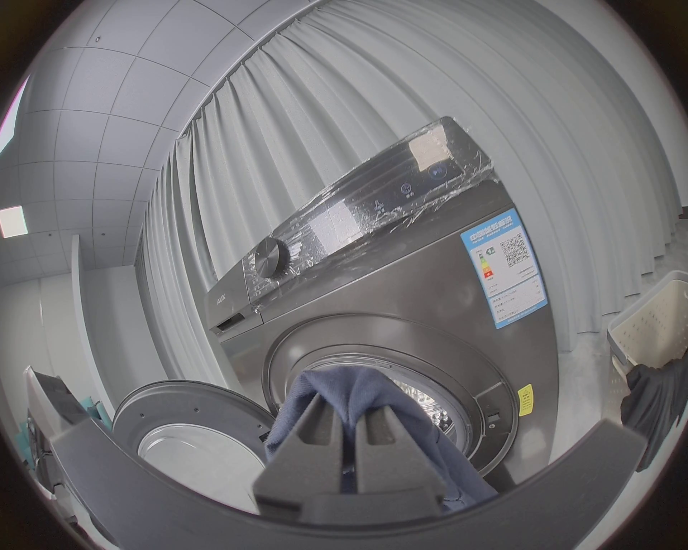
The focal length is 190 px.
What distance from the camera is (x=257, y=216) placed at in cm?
97.9

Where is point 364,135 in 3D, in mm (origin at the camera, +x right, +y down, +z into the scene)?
(90, -627, 717)

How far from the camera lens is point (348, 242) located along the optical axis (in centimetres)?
20.6

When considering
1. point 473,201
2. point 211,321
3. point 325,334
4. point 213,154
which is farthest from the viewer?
point 213,154

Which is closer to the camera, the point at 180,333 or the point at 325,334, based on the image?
the point at 325,334

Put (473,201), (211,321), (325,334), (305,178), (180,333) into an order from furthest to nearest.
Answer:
(180,333), (305,178), (211,321), (325,334), (473,201)

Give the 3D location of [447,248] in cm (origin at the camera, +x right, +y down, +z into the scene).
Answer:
(10.3, -2.6, 17.3)

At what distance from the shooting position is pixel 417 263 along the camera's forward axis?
0.187 meters

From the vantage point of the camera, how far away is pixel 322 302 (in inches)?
9.45

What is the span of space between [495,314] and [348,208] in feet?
0.653

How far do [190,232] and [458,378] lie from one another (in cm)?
167.0

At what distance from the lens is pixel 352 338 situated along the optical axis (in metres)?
0.241

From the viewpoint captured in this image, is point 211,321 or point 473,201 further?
point 211,321

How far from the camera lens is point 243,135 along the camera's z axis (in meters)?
0.936

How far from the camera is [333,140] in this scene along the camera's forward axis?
77.3cm

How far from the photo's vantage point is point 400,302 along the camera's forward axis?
7.94 inches

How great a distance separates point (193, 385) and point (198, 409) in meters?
0.047

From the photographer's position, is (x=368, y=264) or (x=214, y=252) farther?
(x=214, y=252)

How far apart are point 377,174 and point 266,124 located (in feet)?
3.782

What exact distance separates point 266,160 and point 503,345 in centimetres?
125.5

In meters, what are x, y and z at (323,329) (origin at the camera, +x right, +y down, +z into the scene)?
(-0.030, 0.079, 0.256)

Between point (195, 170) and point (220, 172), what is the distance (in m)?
0.412

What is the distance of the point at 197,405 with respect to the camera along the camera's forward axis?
24.7 centimetres
